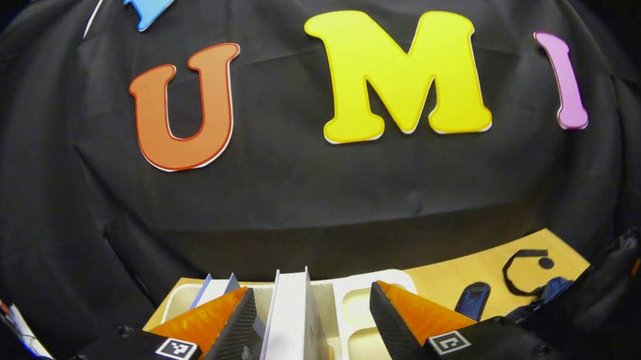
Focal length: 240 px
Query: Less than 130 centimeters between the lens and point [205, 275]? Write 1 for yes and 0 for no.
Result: 1
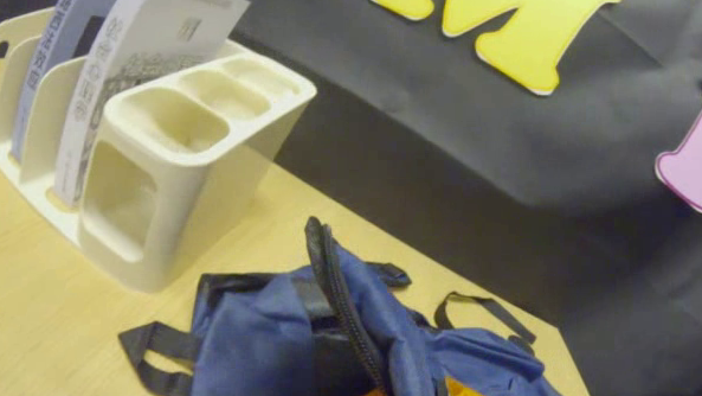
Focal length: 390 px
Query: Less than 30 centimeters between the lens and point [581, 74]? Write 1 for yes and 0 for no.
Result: 0
